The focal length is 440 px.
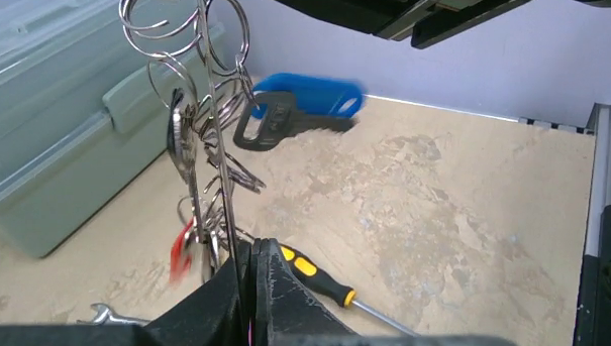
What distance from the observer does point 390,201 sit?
0.51 m

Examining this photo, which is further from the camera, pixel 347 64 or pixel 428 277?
pixel 347 64

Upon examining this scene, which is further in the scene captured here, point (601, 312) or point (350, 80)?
point (350, 80)

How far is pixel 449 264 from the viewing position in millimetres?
435

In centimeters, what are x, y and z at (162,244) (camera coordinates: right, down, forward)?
(-16.6, 8.3, 49.1)

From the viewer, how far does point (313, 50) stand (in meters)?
0.75

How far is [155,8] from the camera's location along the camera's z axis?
55.4 centimetres

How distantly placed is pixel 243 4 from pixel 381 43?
25.6 centimetres

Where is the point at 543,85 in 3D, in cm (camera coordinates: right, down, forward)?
(32.2, -11.9, 60.2)

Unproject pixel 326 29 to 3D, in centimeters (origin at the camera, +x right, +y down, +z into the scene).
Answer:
(3.3, -23.2, 70.5)

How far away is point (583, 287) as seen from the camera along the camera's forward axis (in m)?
0.40

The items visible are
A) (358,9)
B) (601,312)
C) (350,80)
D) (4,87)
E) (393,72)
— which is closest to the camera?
(358,9)

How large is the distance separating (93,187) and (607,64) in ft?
2.14

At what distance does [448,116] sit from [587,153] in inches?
6.76

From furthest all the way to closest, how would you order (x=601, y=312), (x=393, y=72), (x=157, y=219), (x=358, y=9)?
1. (x=393, y=72)
2. (x=157, y=219)
3. (x=601, y=312)
4. (x=358, y=9)

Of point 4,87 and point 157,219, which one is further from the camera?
point 157,219

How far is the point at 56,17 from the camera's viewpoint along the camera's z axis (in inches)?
19.55

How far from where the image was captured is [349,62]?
2.379 feet

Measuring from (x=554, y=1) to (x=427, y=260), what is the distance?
14.06 inches

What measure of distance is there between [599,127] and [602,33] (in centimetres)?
11.5

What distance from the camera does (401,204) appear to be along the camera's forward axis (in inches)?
19.77

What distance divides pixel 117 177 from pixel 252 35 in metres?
0.38

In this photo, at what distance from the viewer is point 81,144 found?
1.575 ft
